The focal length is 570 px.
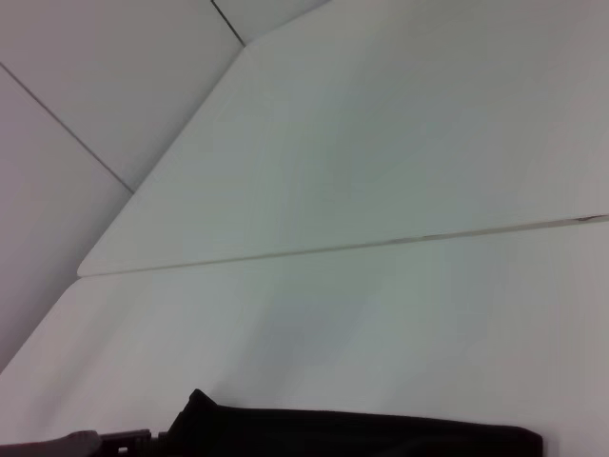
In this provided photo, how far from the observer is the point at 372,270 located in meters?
0.454

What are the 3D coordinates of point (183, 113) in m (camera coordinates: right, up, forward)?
(-0.226, 0.207, 1.030)

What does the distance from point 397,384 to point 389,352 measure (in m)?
0.026

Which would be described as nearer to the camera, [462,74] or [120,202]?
[462,74]

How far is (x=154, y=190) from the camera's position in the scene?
2.890 feet

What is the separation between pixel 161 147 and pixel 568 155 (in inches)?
28.98

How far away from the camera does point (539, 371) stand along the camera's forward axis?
0.315 m

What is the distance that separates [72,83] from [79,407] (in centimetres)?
52.7

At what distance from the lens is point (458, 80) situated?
582mm

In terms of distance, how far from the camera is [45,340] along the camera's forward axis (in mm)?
731

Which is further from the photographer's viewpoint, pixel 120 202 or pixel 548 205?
pixel 120 202

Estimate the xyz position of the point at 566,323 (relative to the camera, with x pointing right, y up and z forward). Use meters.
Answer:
(0.144, -0.052, 0.326)

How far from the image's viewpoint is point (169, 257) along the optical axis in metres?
0.687

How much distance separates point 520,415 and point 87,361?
479 mm

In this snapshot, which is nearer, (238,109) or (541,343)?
(541,343)

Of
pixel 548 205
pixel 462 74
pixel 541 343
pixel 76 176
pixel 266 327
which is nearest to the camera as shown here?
pixel 541 343

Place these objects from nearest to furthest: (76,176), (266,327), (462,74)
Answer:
(266,327) < (462,74) < (76,176)

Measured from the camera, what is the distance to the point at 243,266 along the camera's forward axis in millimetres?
575

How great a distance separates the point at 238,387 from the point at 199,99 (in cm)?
72.2

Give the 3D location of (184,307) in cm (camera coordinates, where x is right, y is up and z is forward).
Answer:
(-12.8, -7.8, 58.6)

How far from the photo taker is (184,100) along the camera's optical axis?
103.2cm

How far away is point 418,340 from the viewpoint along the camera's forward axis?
14.88 inches

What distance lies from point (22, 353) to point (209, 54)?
61.4 centimetres
